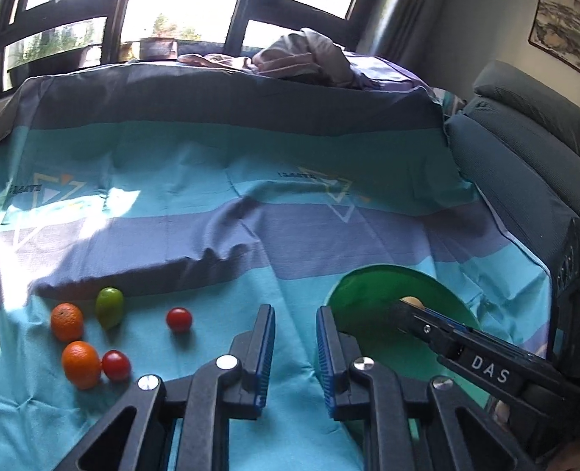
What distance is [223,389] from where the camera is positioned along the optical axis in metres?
0.06

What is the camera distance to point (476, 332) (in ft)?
0.51

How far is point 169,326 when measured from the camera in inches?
9.25

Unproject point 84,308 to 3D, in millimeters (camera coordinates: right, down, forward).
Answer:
(-233, 78, 216)

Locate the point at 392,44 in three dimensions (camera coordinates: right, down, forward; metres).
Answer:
(0.506, -0.979, 0.978)

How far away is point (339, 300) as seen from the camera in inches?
10.86

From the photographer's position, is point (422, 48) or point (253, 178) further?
point (422, 48)

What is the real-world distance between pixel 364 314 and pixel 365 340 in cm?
3.6

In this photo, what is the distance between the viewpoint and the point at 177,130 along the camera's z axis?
0.48 m

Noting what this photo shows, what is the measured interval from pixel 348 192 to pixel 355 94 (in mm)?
250

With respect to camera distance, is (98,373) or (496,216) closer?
(98,373)

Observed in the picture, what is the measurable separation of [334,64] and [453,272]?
561 mm

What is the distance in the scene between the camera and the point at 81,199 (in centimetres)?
34.2

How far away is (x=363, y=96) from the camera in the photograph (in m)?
0.55

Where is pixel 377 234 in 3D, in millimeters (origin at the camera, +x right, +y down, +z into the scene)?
(167, -4, 479)

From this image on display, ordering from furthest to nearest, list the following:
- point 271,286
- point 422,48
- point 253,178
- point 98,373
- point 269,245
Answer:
1. point 422,48
2. point 253,178
3. point 269,245
4. point 271,286
5. point 98,373

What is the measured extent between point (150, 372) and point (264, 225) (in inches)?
10.57

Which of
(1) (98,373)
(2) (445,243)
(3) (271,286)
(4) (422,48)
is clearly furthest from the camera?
(4) (422,48)

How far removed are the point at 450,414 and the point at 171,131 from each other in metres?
0.58

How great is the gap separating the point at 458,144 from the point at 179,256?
86.5 centimetres

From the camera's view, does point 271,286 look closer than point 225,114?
Yes

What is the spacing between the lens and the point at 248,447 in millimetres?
170

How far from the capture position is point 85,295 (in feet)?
0.72
